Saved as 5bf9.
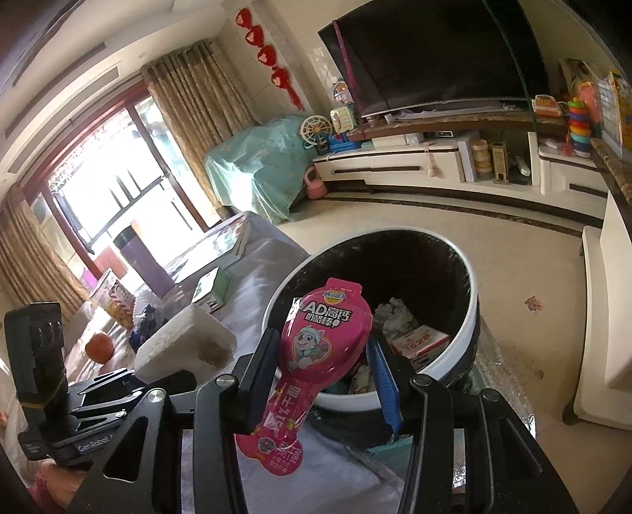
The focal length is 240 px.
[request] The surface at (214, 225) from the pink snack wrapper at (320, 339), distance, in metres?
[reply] 2.65 m
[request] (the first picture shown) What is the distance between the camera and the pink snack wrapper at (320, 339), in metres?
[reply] 0.11 m
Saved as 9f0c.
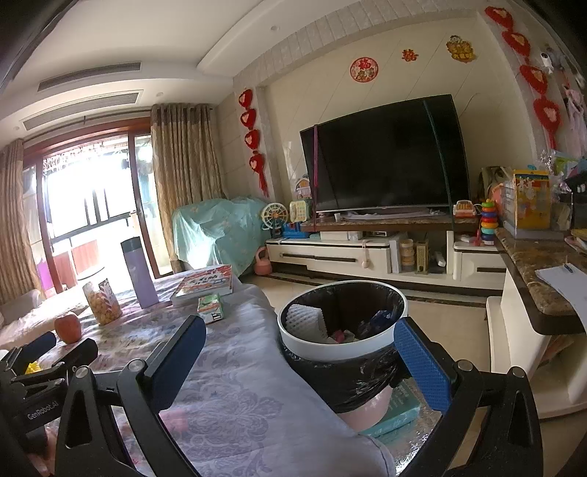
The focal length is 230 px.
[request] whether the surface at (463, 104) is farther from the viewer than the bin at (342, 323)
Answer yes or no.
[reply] Yes
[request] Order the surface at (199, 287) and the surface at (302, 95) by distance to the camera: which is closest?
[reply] The surface at (199, 287)
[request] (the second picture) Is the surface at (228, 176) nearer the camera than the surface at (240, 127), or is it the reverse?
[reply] The surface at (240, 127)
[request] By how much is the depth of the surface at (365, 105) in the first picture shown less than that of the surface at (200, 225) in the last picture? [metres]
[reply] 0.70 m
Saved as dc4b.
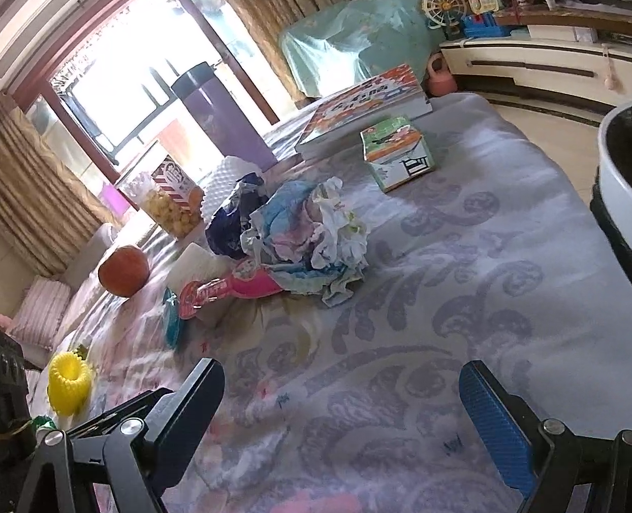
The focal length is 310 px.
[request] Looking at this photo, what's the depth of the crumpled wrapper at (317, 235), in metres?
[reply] 0.16 m
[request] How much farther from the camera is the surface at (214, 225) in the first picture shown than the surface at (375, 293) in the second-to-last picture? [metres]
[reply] 2.05 m
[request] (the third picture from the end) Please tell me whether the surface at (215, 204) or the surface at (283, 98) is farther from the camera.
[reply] The surface at (215, 204)
